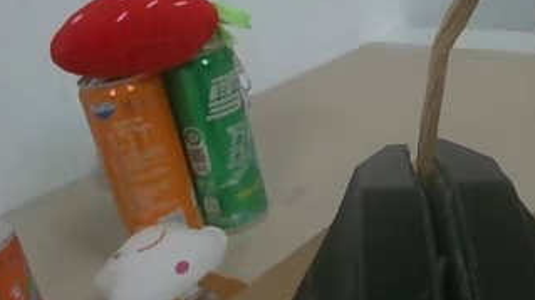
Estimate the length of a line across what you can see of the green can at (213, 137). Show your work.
Physical size ~ 5.4 cm
Opposite edges: (183, 146), (251, 127)
Apparent size = sqrt((251 - 183)**2 + (146 - 127)**2) = 71 px
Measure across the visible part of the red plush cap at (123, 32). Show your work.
Physical size ~ 11.3 cm
Opposite edges: (51, 43), (220, 19)
Apparent size = sqrt((220 - 51)**2 + (43 - 19)**2) = 171 px
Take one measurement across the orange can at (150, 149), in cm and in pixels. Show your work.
Physical size ~ 5.6 cm
Opposite edges: (102, 164), (179, 141)
Apparent size = sqrt((179 - 102)**2 + (164 - 141)**2) = 80 px
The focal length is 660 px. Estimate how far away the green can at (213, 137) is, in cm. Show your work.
Depth = focal length * physical size / apparent size = 660 * 5.4 / 71 = 50.2 cm
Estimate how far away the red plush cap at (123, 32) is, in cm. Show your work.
Depth = focal length * physical size / apparent size = 660 * 11.3 / 171 = 43.6 cm
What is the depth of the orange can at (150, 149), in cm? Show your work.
Depth = focal length * physical size / apparent size = 660 * 5.6 / 80 = 46.2 cm
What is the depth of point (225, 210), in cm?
50.6
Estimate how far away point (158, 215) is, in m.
0.476
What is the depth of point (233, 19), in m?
0.485
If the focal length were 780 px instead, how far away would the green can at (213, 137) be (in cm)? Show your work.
Depth = focal length * physical size / apparent size = 780 * 5.4 / 71 = 59.3 cm
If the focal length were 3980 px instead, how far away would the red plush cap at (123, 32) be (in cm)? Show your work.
Depth = focal length * physical size / apparent size = 3980 * 11.3 / 171 = 263.0 cm
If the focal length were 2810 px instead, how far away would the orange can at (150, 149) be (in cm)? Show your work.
Depth = focal length * physical size / apparent size = 2810 * 5.6 / 80 = 196.7 cm
